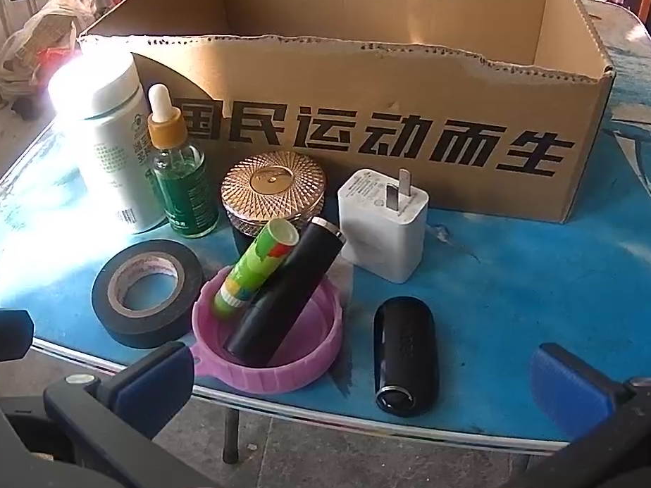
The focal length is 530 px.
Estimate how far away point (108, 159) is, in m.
0.28
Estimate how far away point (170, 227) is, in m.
0.33
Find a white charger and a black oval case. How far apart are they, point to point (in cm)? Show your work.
White charger: pixel (385, 224), depth ~ 27.0 cm
Black oval case: pixel (406, 355), depth ~ 25.0 cm
Difference in the image plane ~ 6.4 cm
Depth difference = 27.0 - 25.0 = 2.0 cm
Total distance = sqrt(difference in the image plane**2 + depth difference**2) = sqrt(6.4**2 + 2.0**2) = 6.7 cm
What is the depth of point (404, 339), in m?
0.26
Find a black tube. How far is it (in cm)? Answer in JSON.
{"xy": [286, 295], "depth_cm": 24.9}
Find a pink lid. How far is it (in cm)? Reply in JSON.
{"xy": [275, 351], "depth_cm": 24.7}
